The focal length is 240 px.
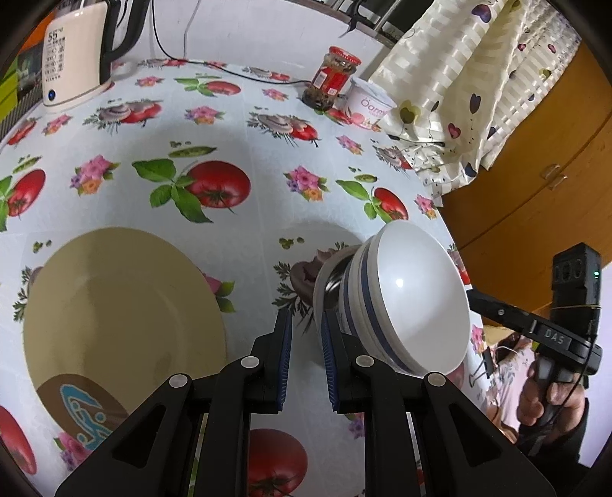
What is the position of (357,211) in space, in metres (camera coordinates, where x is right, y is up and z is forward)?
(0.066, 0.057, 0.286)

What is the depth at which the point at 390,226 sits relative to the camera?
5.70 inches

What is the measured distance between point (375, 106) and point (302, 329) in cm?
44.7

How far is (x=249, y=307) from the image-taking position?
0.572ft

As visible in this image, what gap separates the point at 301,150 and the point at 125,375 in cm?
31.6

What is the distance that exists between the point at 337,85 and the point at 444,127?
0.428 metres

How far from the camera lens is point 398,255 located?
0.156 meters

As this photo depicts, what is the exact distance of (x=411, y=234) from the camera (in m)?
0.161

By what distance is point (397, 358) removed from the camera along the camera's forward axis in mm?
111

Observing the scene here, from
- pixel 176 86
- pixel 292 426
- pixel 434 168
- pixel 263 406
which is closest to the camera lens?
pixel 263 406

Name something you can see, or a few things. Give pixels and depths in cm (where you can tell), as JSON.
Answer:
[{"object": "steel bowl", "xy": [325, 283], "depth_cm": 16.7}, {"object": "beige plate", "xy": [122, 306], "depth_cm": 11.5}, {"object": "kettle", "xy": [73, 57]}, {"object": "yoghurt tub", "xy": [371, 105], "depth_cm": 39.4}, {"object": "curtain", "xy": [478, 96]}, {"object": "red-lidded jar", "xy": [333, 80], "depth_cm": 34.1}]

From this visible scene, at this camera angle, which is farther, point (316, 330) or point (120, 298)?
point (316, 330)

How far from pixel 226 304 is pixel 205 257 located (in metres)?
0.042

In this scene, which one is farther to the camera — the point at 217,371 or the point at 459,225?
the point at 459,225

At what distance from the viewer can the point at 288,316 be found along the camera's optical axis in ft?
0.369

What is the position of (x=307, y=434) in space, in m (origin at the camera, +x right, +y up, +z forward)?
(0.003, -0.136, 0.143)

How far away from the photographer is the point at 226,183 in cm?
22.1

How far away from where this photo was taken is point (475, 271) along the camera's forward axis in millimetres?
841
